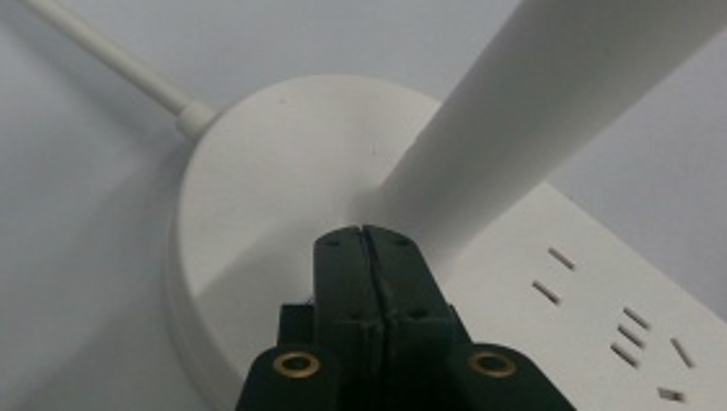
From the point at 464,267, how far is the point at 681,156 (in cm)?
16.3

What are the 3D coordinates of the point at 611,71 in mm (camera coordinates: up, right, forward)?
(18, 32, 78)

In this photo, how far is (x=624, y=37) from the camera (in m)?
0.07

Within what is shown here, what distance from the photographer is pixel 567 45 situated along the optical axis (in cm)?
7.8

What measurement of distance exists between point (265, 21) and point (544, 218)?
116 mm

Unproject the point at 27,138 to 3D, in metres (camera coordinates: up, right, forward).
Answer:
(0.018, -0.089, 0.141)

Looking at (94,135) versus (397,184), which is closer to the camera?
(397,184)

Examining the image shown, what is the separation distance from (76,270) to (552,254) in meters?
0.12

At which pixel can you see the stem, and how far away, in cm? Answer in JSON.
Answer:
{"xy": [560, 84], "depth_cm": 8.2}

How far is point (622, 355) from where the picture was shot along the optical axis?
0.458 ft

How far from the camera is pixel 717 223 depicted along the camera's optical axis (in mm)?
235

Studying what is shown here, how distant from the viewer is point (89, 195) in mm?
140

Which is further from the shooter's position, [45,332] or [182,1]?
[182,1]

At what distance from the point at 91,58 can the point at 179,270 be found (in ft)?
0.28

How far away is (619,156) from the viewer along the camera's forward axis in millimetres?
234

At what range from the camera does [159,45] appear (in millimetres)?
175

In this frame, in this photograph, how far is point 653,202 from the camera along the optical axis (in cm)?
22.7

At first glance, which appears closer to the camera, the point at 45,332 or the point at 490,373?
the point at 490,373
